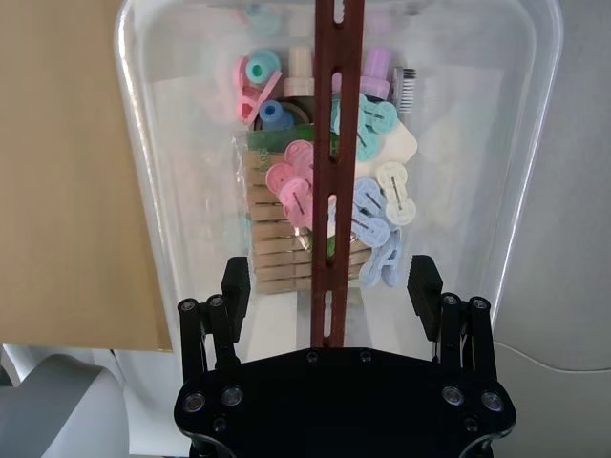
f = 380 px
the depth at the spot at pixel (111, 329)? Measure in mm. Return JSON.
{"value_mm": 473}
Please determine whether the spot at pixel (367, 75) is closer to the camera than the spot at pixel (49, 225). Return JSON.
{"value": true}
Checking: how far is the spot at pixel (86, 21) from my camera right now? Measure in mm. Return JSON.
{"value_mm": 327}
Distance from camera to the spot at pixel (166, 166): does it exceed 800 millimeters? Return JSON.
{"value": false}
What's the depth of the spot at pixel (292, 52) in this frame? Measure in mm. Return JSON.
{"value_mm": 308}
